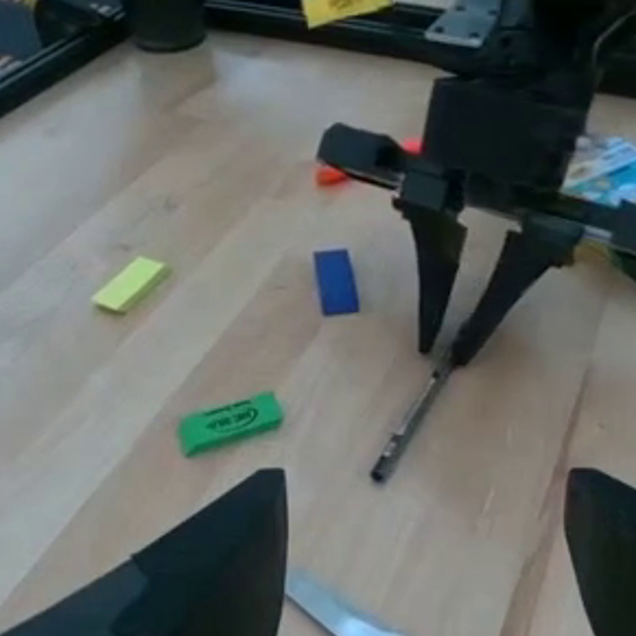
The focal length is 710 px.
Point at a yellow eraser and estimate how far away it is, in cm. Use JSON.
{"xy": [125, 289], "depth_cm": 40.5}
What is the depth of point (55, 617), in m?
0.06
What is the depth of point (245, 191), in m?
0.48
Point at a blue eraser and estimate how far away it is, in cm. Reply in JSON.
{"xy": [328, 261], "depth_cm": 41.8}
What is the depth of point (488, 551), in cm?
29.5
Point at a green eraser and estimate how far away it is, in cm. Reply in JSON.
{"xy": [213, 427], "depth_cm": 33.6}
